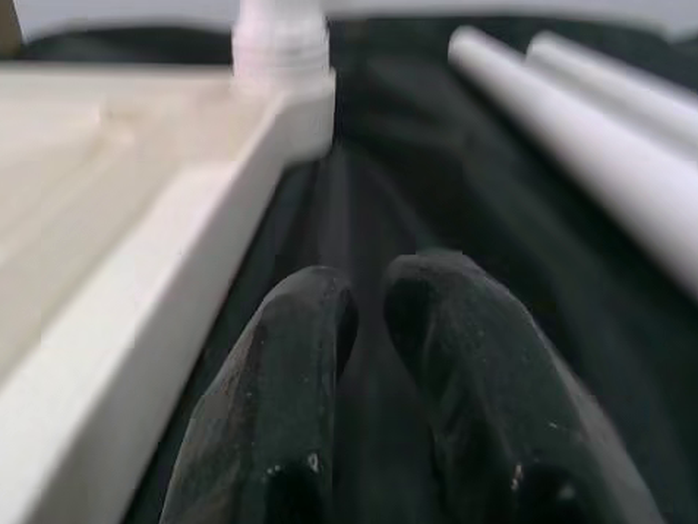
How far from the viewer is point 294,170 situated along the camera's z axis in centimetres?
25.9

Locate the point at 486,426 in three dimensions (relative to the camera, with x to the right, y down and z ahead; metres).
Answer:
(0.014, 0.017, 0.062)

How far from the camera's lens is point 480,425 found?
0.063 metres

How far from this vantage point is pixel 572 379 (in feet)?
0.221

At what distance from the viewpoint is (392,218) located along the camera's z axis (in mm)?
225

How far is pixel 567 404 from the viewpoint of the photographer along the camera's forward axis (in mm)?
64

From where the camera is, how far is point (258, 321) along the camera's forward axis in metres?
0.074

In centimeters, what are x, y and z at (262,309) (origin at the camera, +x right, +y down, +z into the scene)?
(-1.1, 0.6, 7.7)

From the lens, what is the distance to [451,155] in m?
0.266

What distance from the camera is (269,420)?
6.2 centimetres

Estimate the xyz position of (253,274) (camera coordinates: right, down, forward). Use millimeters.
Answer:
(-31, 4, 191)

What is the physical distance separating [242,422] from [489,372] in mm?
27

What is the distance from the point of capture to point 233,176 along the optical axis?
0.191 metres
